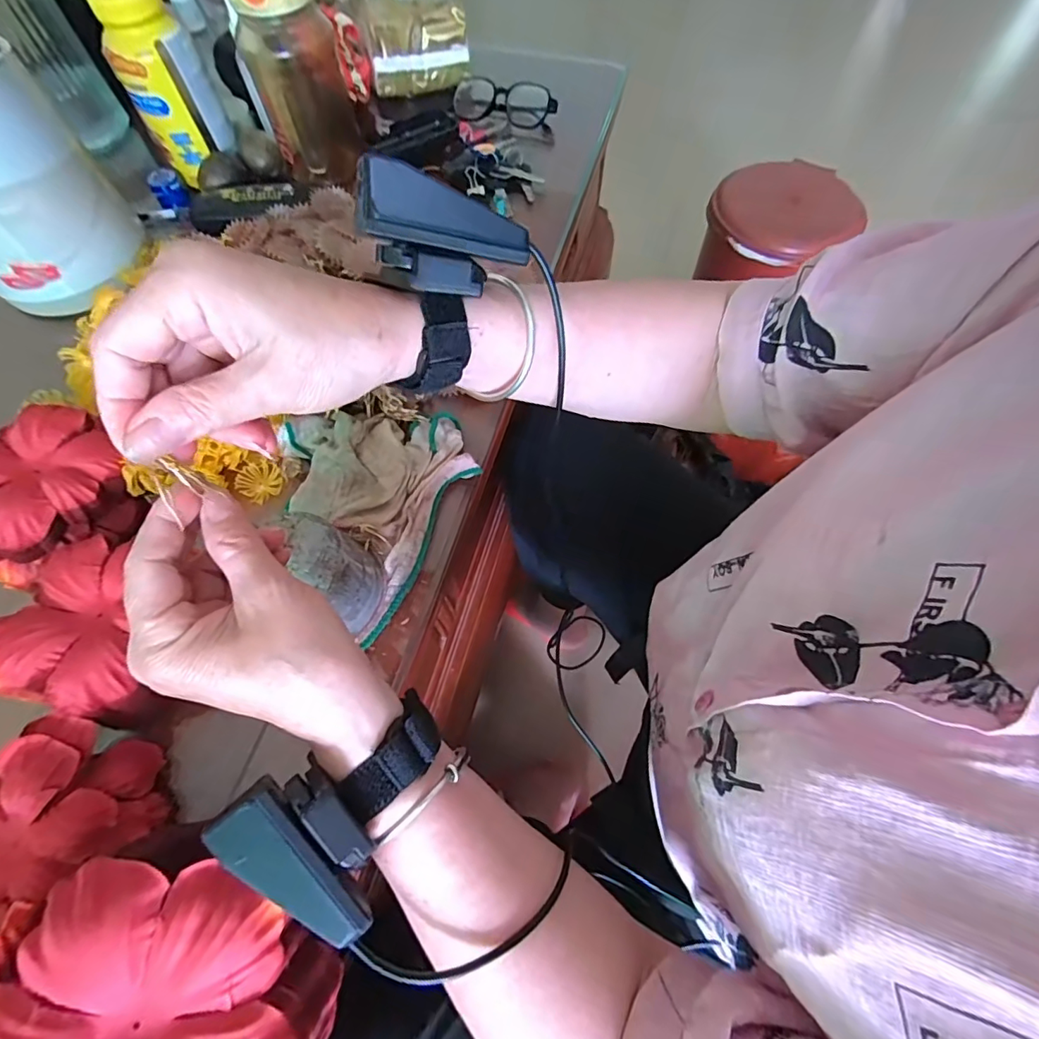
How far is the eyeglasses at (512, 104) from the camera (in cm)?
63.1
